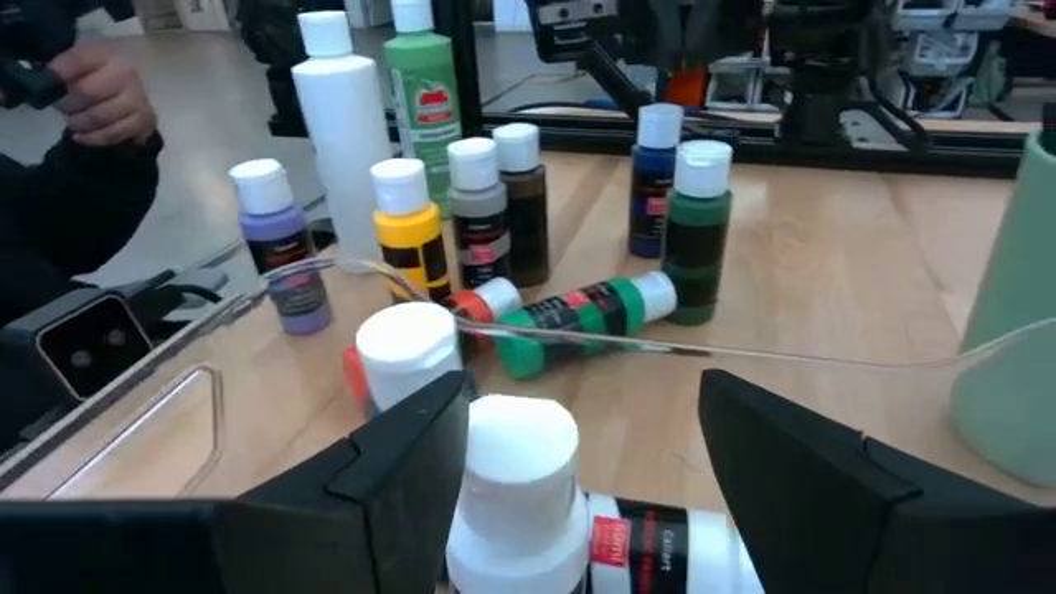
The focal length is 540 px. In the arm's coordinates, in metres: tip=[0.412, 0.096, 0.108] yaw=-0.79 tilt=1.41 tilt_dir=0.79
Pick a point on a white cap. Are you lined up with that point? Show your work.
White cap: at (517, 462)
Where the gripper would land if it went straight down: (582, 438)
Offset right in the image ≈ -0.014 m
Offset up in the image ≈ -0.007 m
Image right, in the arm's axes = (cos(yaw), sin(yaw)) = (cos(-0.79), sin(-0.79)) = (0.704, -0.710)
Image up, in the arm's axes = (-sin(yaw), cos(yaw)) = (0.710, 0.704)
Move = offset right · image right + offset up · image up = -0.014 · (0.704, -0.710) + (-0.007) · (0.710, 0.704) = (-0.015, 0.005) m
New position = tip + move = (0.412, 0.096) + (-0.015, 0.005) = (0.397, 0.101) m
Length of the move = √((-0.015)² + 0.005²) = 0.016 m
Lined up (within 0.02 m)? 0.016 < 0.02, so yes
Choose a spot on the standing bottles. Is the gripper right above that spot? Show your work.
Standing bottles: at (479, 208)
Where the gripper would land if it went straight down: (582, 438)
Offset right in the image ≈ -0.042 m
Offset up in the image ≈ 0.198 m
Image right, in the arm's axes = (cos(yaw), sin(yaw)) = (cos(-0.79), sin(-0.79)) = (0.704, -0.710)
Image up, in the arm's axes = (-sin(yaw), cos(yaw)) = (0.710, 0.704)
Move = offset right · image right + offset up · image up = -0.042 · (0.704, -0.710) + 0.198 · (0.710, 0.704) = (0.111, 0.169) m
New position = tip + move = (0.412, 0.096) + (0.111, 0.169) = (0.523, 0.265) m
Length of the move = √(0.111² + 0.169²) = 0.202 m
Lined up (within 0.02 m)? 0.202 ≥ 0.02, so no
